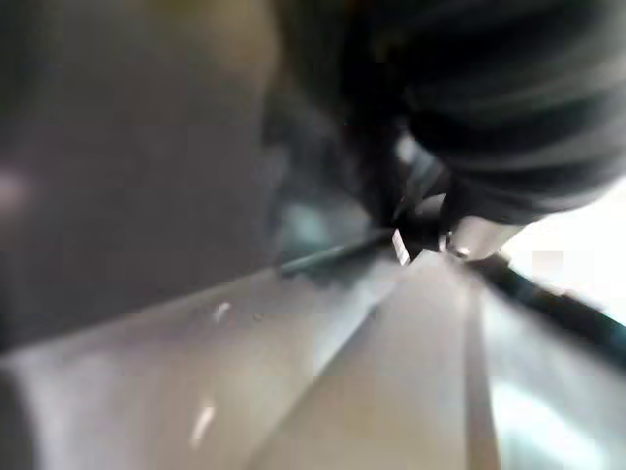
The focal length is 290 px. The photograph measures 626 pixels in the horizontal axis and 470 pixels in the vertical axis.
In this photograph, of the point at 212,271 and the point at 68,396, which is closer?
the point at 68,396

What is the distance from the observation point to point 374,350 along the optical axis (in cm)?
8.4

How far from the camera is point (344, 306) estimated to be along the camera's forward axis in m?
0.086

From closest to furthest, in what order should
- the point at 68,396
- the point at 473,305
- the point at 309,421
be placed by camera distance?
the point at 68,396 → the point at 309,421 → the point at 473,305

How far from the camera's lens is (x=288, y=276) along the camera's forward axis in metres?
0.078

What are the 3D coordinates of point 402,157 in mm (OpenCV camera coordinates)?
(26, -27, 94)

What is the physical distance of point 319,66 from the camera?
58 millimetres

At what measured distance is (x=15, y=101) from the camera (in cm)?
3.1

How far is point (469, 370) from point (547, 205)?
0.067m

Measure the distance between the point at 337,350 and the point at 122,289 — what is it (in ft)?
0.165

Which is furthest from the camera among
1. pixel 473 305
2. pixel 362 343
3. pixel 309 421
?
pixel 473 305

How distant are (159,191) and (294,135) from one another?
0.098ft

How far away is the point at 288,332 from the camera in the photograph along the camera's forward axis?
0.070m

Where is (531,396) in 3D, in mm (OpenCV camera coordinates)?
(84, 61, 118)

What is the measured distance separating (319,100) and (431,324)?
3.38 inches

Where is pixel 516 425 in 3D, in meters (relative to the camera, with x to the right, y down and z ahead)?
(0.068, 0.063, 0.102)

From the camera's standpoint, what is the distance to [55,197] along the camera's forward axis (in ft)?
0.121

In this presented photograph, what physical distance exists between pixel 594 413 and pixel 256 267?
16.9cm

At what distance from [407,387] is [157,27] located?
0.092 meters

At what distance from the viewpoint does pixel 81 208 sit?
39mm

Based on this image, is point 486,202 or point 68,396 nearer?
point 68,396

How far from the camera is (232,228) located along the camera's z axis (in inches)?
2.38

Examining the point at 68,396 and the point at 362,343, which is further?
the point at 362,343
